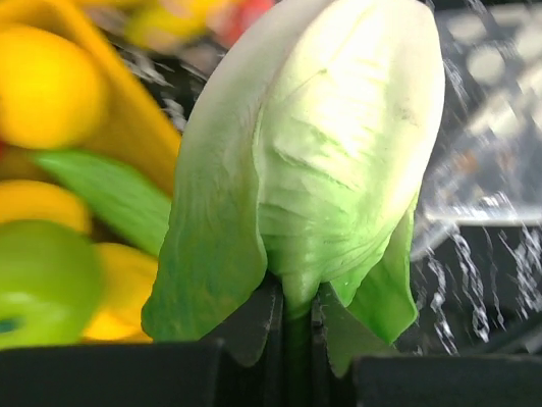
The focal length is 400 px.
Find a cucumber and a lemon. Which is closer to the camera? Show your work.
Cucumber: pixel (125, 201), depth ≈ 29.4 cm
Lemon: pixel (42, 87), depth ≈ 25.1 cm
Compare the depths: 25.1 < 29.4
Answer: lemon
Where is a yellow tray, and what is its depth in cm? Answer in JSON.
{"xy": [137, 136], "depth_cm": 31.6}
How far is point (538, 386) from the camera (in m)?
0.031
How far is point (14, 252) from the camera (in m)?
0.207
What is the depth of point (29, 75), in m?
0.246
